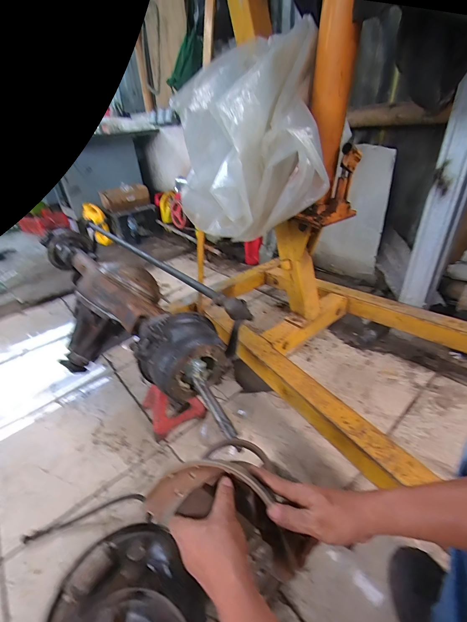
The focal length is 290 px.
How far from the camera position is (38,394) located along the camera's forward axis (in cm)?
103.4

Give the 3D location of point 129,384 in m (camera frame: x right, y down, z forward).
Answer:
(-0.373, 0.265, 1.047)

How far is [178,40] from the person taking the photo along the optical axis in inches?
64.68

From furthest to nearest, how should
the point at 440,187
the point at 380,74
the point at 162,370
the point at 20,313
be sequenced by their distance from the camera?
1. the point at 20,313
2. the point at 380,74
3. the point at 440,187
4. the point at 162,370

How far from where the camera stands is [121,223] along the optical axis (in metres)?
2.136

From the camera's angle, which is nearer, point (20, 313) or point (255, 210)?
point (255, 210)

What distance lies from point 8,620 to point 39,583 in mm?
60

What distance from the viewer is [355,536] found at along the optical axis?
0.325m

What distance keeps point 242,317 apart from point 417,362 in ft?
2.476

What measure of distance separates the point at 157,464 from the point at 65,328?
0.897 metres

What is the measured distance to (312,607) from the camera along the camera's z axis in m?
0.532

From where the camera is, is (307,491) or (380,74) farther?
(380,74)

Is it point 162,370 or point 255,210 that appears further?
point 255,210

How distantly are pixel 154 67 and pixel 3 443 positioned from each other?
2236mm

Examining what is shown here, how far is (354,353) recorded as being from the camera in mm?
1111

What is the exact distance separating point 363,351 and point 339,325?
16.3 centimetres

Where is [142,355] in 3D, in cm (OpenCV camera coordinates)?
(-18.5, 9.1, 59.5)

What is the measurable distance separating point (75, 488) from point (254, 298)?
1.057 metres

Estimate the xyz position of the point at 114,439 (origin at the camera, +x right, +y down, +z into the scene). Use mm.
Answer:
(-354, 380, 862)

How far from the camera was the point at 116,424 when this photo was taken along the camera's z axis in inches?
35.65

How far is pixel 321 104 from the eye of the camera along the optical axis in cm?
64.7

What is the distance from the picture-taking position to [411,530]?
317mm

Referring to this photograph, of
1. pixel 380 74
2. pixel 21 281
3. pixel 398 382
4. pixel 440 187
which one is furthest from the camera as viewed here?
pixel 21 281
